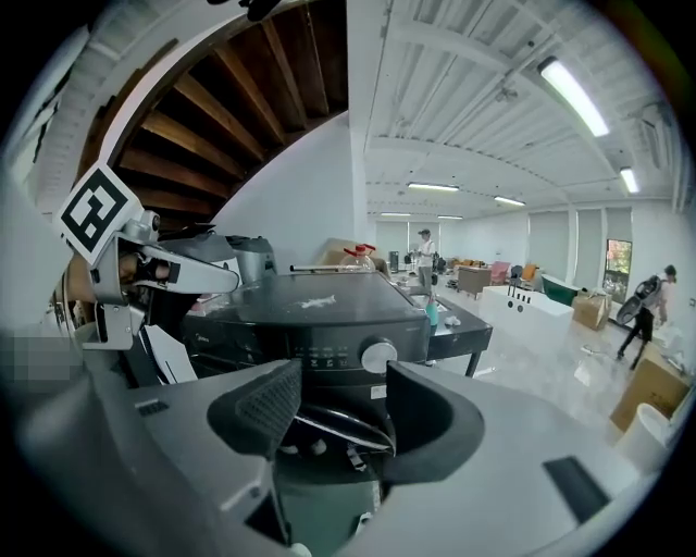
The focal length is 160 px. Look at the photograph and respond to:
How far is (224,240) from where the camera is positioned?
716mm

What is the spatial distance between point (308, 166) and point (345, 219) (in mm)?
670

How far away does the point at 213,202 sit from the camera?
4.711 ft

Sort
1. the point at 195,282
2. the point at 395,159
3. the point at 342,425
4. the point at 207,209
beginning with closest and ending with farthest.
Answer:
the point at 195,282, the point at 342,425, the point at 207,209, the point at 395,159

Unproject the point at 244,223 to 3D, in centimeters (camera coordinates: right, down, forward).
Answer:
(-108.9, -63.3, 157.4)

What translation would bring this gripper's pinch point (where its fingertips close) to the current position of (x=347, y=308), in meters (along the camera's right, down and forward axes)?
(0.013, 0.002, 0.231)

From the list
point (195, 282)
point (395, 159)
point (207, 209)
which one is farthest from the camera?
point (395, 159)

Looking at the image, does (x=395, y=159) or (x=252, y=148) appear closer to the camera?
(x=252, y=148)

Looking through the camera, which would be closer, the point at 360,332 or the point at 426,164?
the point at 360,332

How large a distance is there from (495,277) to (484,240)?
137.9cm

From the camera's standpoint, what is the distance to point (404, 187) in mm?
3632

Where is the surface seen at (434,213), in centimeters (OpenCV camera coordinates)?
(284.3, -214.6, 459.7)

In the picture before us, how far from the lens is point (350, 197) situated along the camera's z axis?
160.1 cm

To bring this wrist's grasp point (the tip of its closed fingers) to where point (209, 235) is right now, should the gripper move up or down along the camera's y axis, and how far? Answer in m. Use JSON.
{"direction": "up", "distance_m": 0.259}

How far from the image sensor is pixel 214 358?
0.295 m

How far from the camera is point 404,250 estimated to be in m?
5.043

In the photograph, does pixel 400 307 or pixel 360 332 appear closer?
pixel 360 332

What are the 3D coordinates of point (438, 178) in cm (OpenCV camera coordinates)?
(213.1, -232.1, 305.7)

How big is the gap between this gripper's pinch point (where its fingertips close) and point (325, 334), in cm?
17.0

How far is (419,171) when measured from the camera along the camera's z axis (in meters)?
2.832

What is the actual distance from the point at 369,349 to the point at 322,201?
5.371 ft

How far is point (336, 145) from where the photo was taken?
1.431 m

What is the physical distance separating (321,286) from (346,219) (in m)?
1.303

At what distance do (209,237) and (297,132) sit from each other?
1490 millimetres

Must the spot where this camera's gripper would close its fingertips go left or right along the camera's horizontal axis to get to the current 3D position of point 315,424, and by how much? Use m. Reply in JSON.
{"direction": "left", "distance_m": 0.048}

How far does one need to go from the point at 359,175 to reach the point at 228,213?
1592 millimetres

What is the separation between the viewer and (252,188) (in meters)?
1.468
